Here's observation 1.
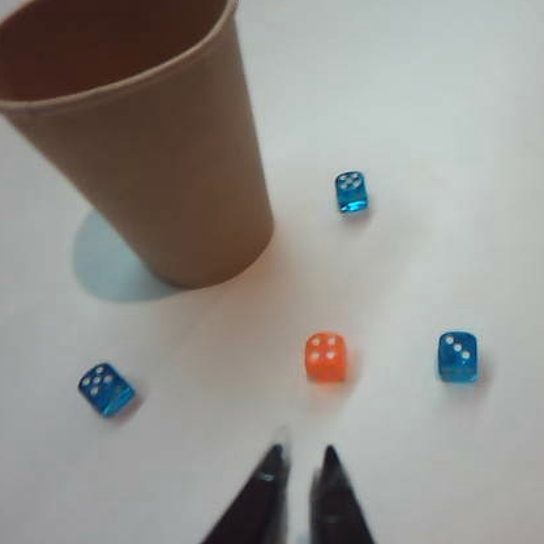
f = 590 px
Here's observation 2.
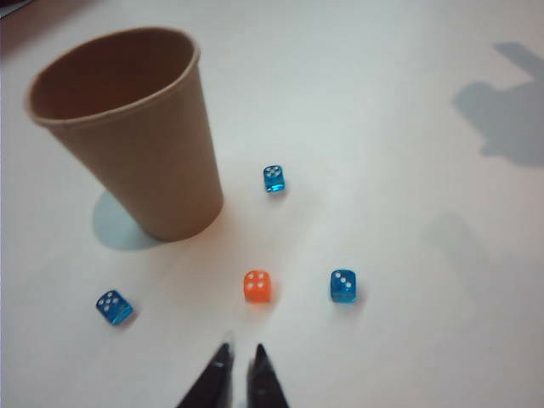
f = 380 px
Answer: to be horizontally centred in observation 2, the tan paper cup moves right.
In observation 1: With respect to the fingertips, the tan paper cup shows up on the left side of the frame.
